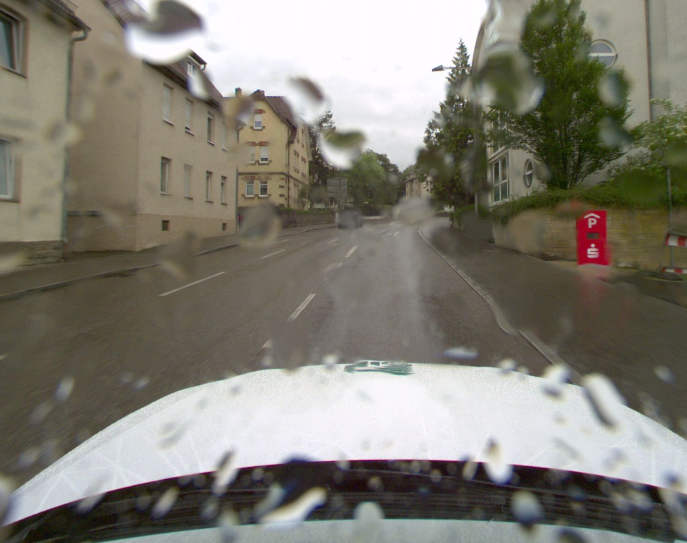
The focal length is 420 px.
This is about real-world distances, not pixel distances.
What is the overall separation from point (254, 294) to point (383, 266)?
4.25 metres

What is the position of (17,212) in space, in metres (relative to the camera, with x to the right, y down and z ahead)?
(-7.99, -1.51, 10.88)

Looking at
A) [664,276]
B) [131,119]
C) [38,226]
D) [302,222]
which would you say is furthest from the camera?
[302,222]

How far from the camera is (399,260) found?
12.6 meters

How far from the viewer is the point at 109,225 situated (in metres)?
15.7

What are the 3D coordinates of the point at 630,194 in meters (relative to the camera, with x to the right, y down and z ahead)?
(7.73, -2.03, 10.62)

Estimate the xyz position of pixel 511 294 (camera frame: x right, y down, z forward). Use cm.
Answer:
(292, 37, 722)

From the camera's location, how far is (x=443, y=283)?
341 inches

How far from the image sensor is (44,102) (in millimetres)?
11166

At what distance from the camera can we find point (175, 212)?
18481 millimetres

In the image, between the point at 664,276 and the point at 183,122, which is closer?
the point at 664,276

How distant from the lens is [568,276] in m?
8.70

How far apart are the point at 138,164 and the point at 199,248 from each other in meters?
3.82

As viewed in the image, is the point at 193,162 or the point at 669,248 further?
the point at 193,162

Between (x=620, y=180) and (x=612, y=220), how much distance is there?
357 cm

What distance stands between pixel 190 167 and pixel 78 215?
217 inches

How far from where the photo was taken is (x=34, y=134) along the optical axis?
434 inches

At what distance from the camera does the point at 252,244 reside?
20157 millimetres

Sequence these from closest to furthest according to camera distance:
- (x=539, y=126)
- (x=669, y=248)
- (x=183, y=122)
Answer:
(x=669, y=248) < (x=539, y=126) < (x=183, y=122)

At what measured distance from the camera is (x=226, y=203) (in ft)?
79.1

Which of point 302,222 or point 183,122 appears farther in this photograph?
point 302,222

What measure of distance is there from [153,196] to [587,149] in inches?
617

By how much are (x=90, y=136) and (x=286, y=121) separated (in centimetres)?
2295
